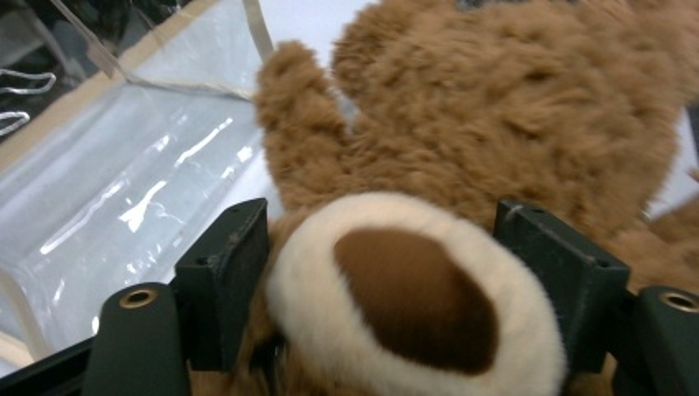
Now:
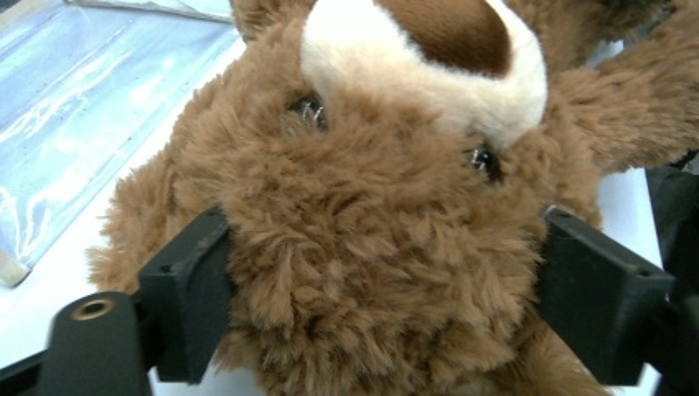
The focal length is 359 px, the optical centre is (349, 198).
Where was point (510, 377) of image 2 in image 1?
out of view
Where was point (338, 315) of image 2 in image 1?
out of view
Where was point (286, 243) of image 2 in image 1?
out of view
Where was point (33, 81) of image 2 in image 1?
[99, 167]
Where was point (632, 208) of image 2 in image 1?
out of view
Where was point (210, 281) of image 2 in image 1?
on the gripper
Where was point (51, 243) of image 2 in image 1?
hidden
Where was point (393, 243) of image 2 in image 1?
out of view
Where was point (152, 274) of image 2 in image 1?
on the gripper
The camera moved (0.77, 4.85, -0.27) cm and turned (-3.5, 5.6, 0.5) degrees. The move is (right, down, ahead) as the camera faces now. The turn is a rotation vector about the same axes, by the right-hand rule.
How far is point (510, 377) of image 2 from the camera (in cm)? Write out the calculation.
Same point in image 1: out of view, so can't triangulate
Depth by eye ≈ 9.1 cm
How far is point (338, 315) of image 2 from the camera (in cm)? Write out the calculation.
Same point in image 1: out of view, so can't triangulate
Depth by eye ≈ 7.7 cm
